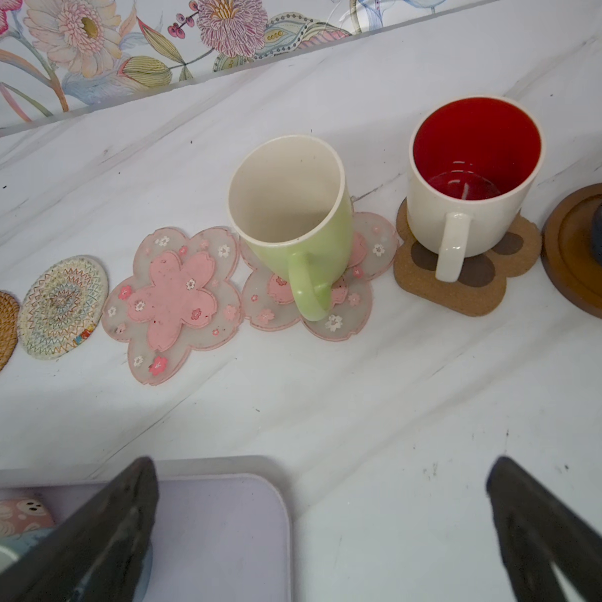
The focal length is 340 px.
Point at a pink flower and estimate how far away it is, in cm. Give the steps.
Pixel: (233, 21)
Edge pixels: (199, 28), (264, 28)
Span in pixels = 264 - 199 = 65 px
Real span ≈ 8.4 cm
Distance = focal length · real span / span in pixels = 340 · 8.4 / 65 = 43.9 cm
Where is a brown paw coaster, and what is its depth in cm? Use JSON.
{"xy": [473, 295], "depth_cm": 26.9}
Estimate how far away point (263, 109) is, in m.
0.404
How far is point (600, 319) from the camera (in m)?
0.249
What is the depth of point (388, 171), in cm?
33.5
